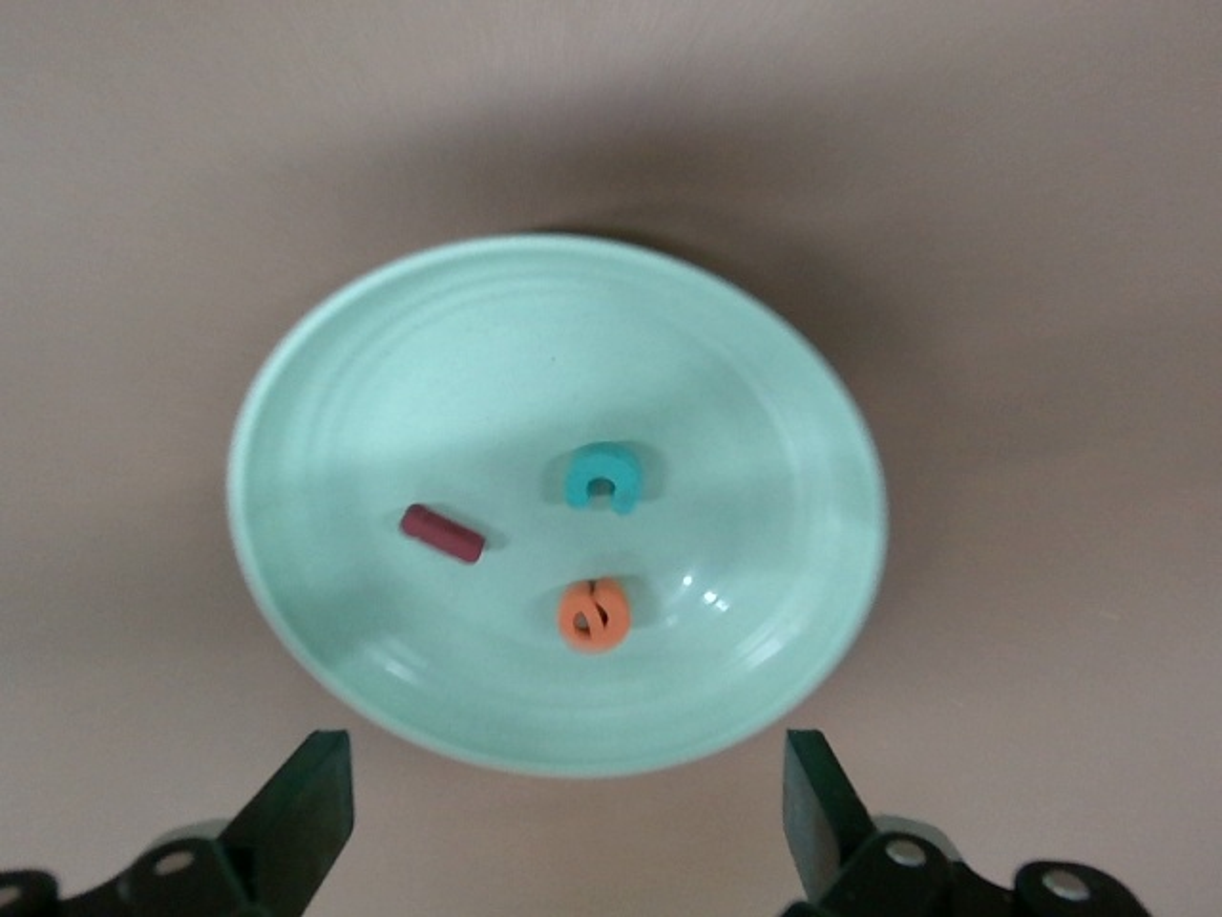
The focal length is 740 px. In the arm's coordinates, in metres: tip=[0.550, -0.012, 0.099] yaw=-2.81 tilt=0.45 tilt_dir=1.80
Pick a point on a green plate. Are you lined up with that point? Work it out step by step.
Green plate: at (443, 386)
Going straight down, the gripper lands at: (596, 510)
Offset right in the picture ≈ -0.045 m
Offset up in the picture ≈ 0.045 m
Picture right, in the arm's axes = (cos(yaw), sin(yaw)) = (cos(-2.81), sin(-2.81)) = (-0.946, -0.326)
Picture up, in the arm's axes = (-sin(yaw), cos(yaw)) = (0.326, -0.946)
Move = offset right × picture right + offset up × picture up = -0.045 × (-0.946, -0.326) + 0.045 × (0.326, -0.946) = (0.057, -0.028) m
Target = tip + move = (0.550, -0.012) + (0.057, -0.028) = (0.607, -0.040) m
Distance to move = √(0.057² + (-0.028)²) = 0.064 m
Lined up (within 0.02 m)? 0.064 ≥ 0.02, so no
